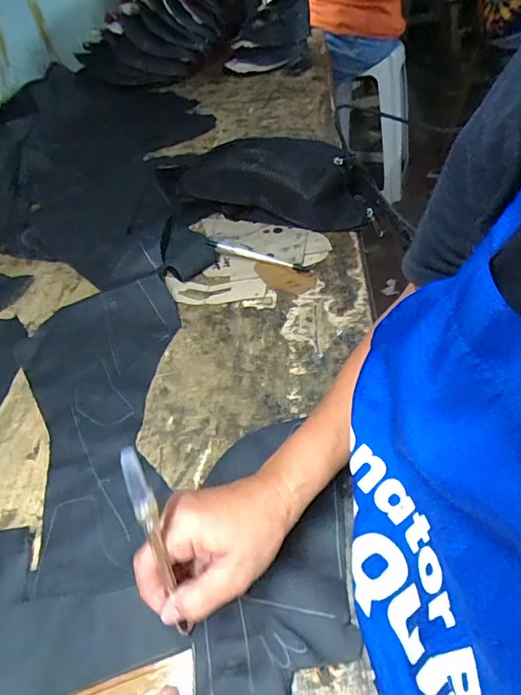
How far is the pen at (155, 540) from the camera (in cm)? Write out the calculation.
Opposite edges: (125, 447), (188, 634)
Physical size across the view ≈ 11.9 cm
Size in the image = √((188 - 125)² + (634 - 447)²) = 197 px
Focal length ≈ 450 px
Distance = focal length · physical size / size in the image = 450 · 11.9 / 197 = 27.2 cm
